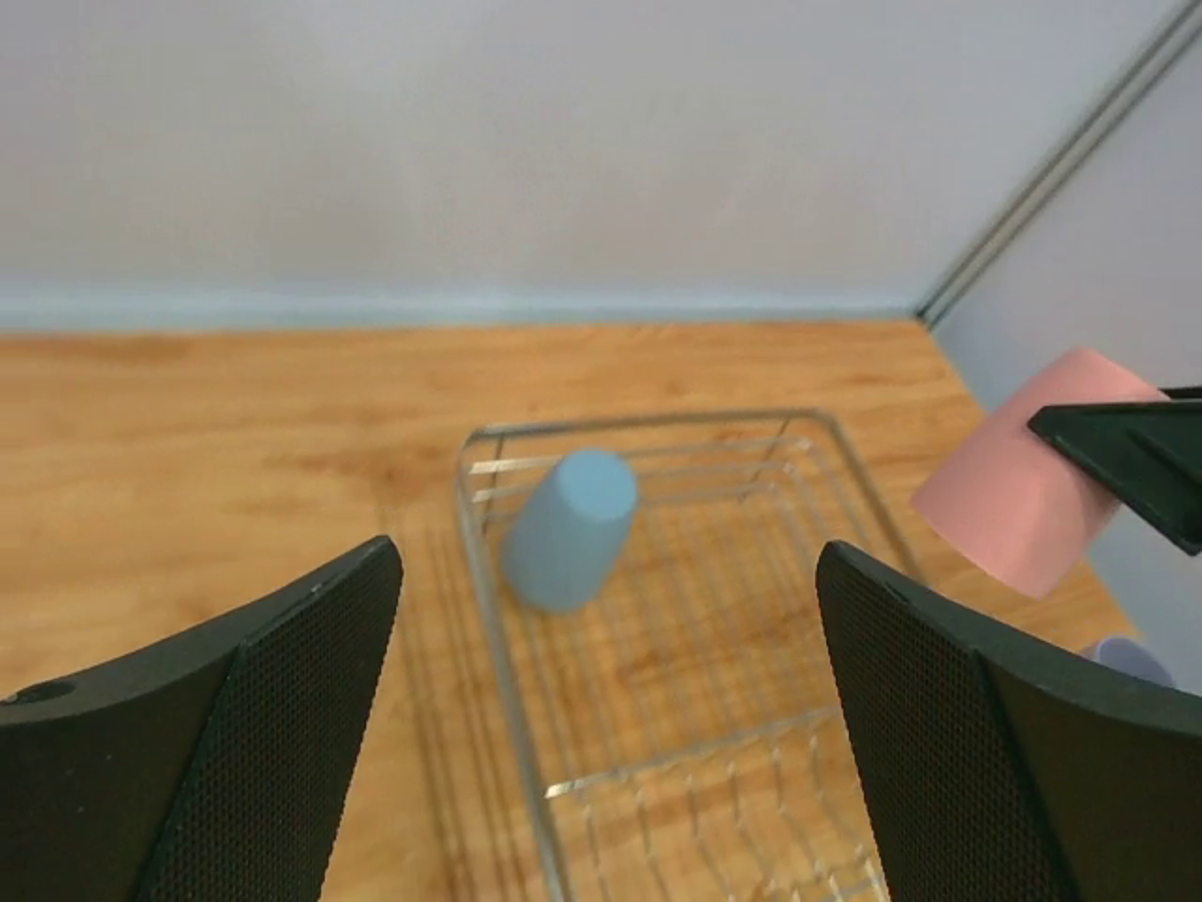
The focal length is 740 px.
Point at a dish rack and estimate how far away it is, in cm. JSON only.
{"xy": [673, 718], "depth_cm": 51.7}
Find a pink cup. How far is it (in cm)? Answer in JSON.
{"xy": [1011, 506], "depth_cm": 32.3}
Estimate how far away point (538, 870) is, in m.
0.435
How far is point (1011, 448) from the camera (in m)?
0.328
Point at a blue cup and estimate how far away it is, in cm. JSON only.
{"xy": [560, 549], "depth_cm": 45.8}
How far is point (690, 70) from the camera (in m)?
0.564
